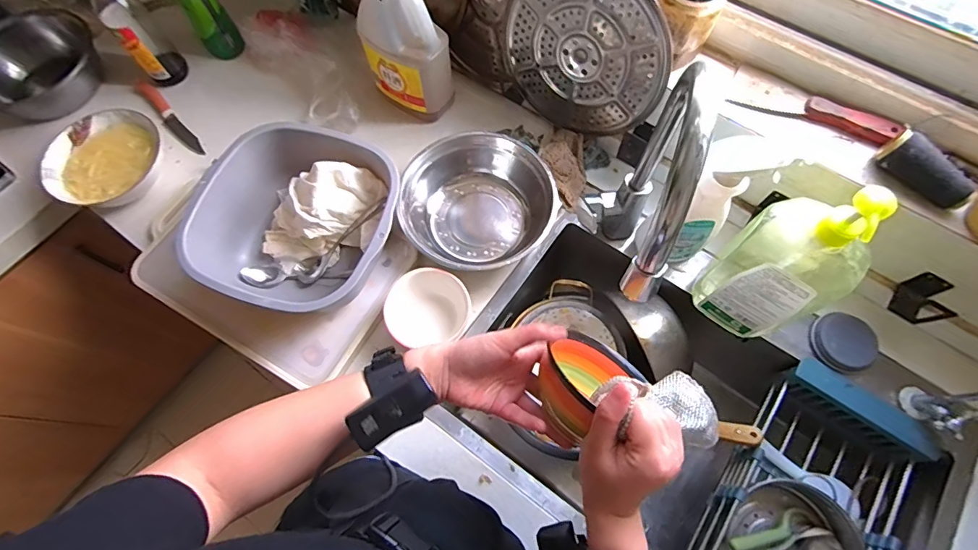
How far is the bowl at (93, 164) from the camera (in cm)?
71.5
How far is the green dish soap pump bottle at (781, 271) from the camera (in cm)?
54.5
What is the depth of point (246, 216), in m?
0.59
